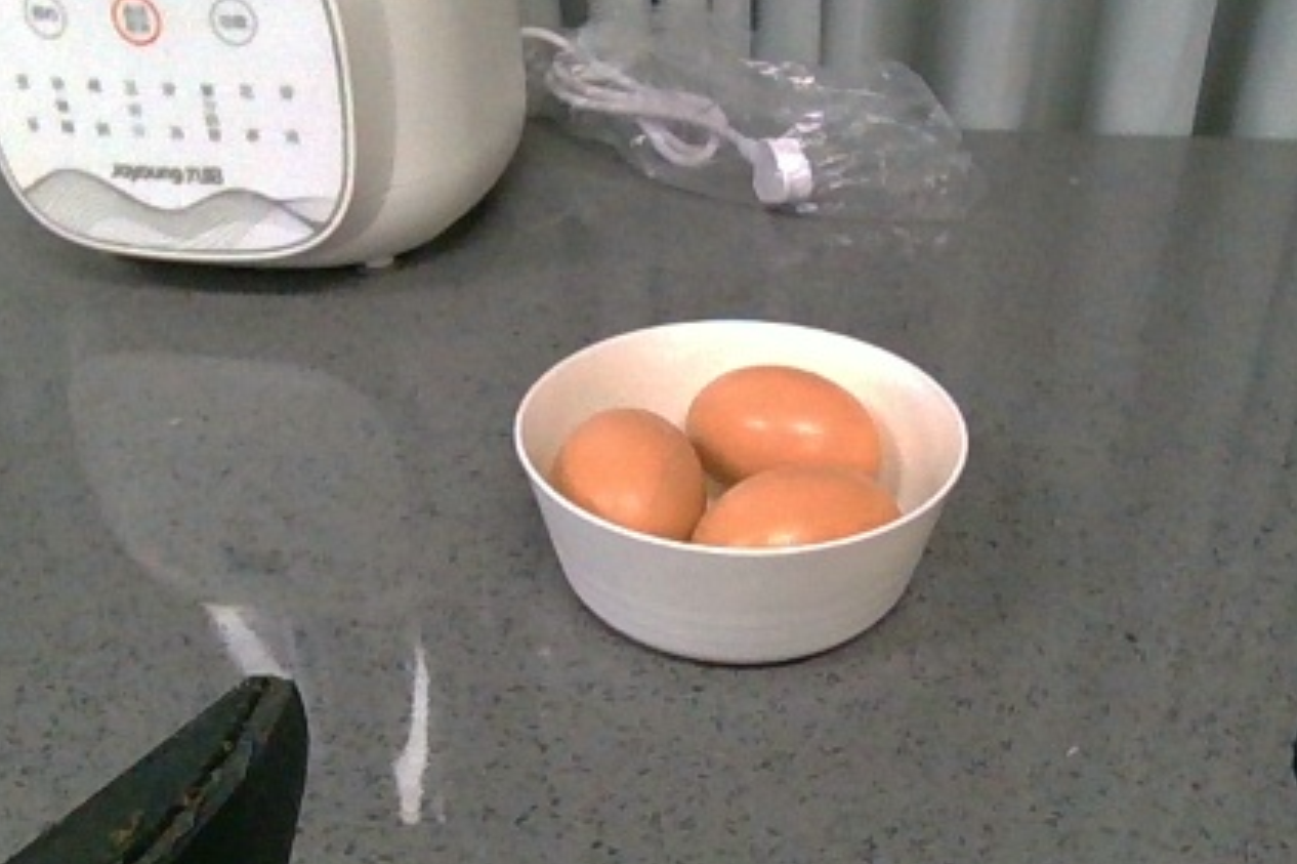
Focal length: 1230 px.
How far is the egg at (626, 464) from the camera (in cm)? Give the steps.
Actual size ~ 4.2 cm
Edge pixels: (569, 436), (704, 503)
Size in pixels = sqrt((704 - 569)**2 + (503 - 436)**2) = 151 px
Depth = focal length * actual size / size in pixels = 1230 * 4.2 / 151 = 34.2 cm
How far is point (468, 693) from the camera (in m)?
0.30
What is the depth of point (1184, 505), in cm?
37.6
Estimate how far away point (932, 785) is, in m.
0.28
